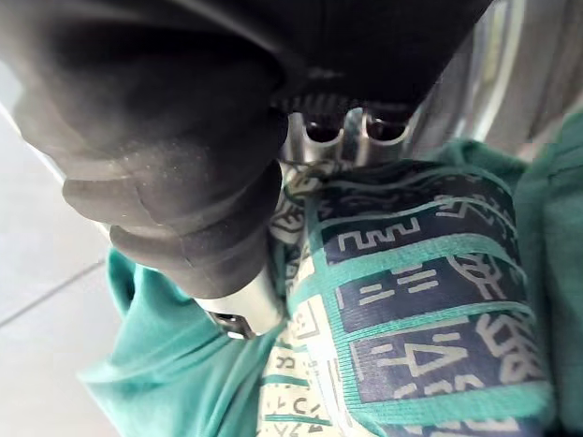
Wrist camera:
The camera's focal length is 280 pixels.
From the viewpoint of this photo, the spot at pixel <389, 396> is 64 mm away.
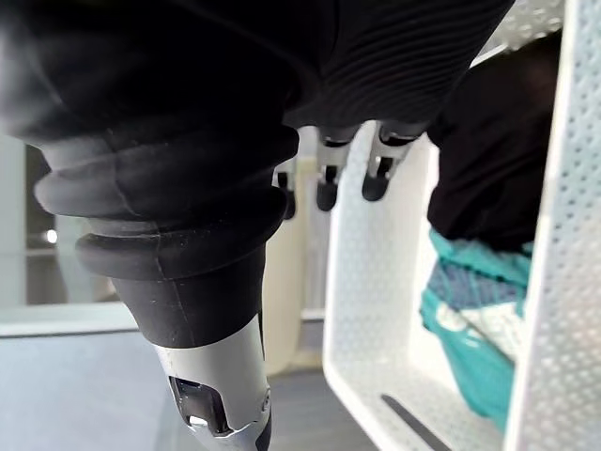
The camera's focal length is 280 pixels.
From the viewpoint of this photo, the spot at pixel <473, 417> is 317 mm away.
